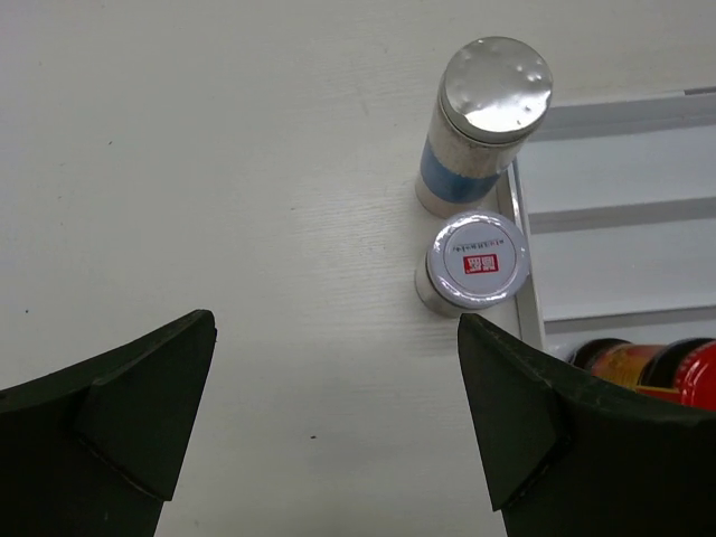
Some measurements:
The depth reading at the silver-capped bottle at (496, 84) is 9.0 inches.
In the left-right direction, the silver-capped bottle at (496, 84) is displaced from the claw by 3.2 inches right.
